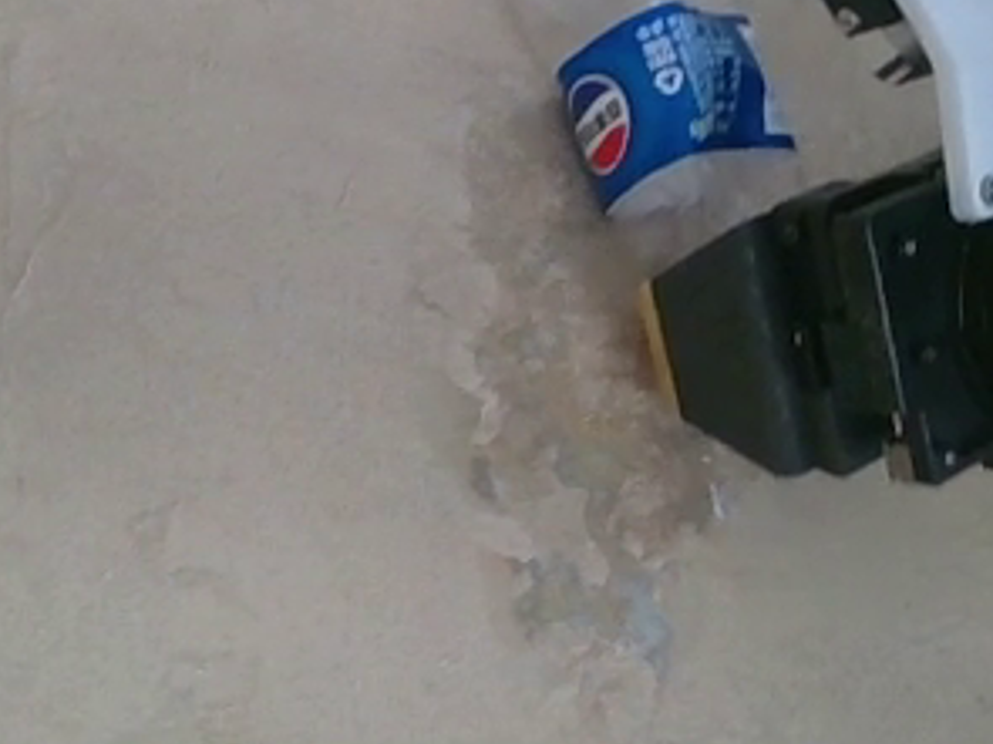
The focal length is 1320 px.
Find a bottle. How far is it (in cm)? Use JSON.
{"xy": [637, 55], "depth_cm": 34.5}
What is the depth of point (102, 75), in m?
0.313
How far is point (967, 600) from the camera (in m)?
0.371
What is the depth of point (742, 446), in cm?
30.6
